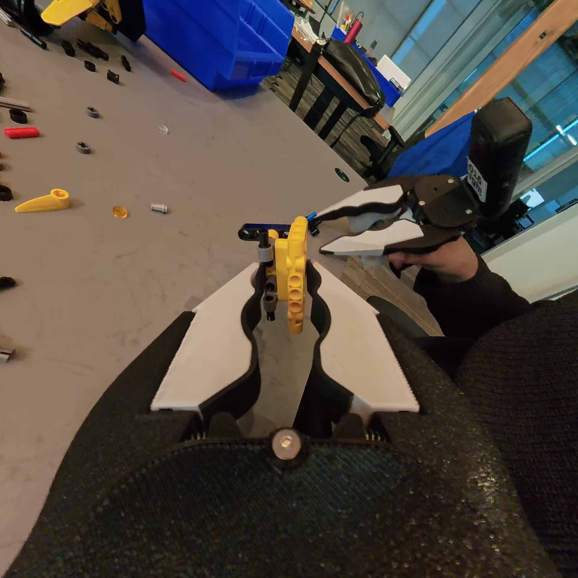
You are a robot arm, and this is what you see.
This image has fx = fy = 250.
- Measure the spot at [559, 221] to the yellow brick assembly at [294, 279], straight line. A rough figure will do.
- 122 in
- Measure the dark blue beam at [252, 227] to the grey table at [155, 279], straight line. A rough figure will do.
- 3 in
- Measure the spot at [101, 475] to the grey connector at [266, 252], straight line. A rough figure will do.
- 4 in
- Measure the spot at [70, 4] to the spot at [447, 236], straight line. A rough figure will do.
- 14 in
- Measure the spot at [25, 472] to the spot at [444, 302], straight line. A rough figure will do.
- 15 in
